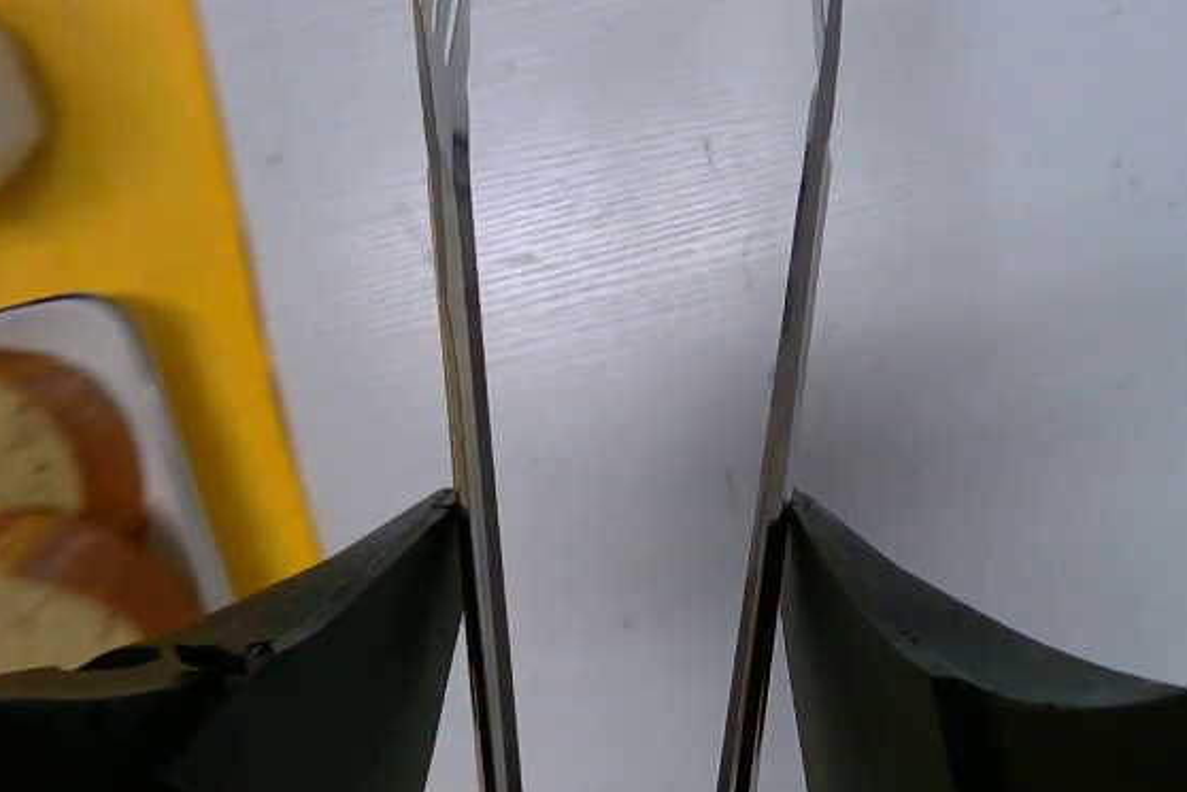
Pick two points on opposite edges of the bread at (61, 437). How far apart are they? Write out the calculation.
Real size ≈ 5.1 cm
Edges: (61, 363), (61, 512)
Size in pixels = 512 - 363 = 149 px
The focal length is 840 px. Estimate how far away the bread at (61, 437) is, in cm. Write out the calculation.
Distance from the camera = focal length · real size / size in pixels = 840 · 5.1 / 149 = 28.8 cm
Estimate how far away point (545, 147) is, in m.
0.293
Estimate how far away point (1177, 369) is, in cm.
28.3
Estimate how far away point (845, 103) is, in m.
0.281
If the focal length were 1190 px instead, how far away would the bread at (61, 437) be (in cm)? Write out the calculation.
Distance from the camera = focal length · real size / size in pixels = 1190 · 5.1 / 149 = 40.7 cm
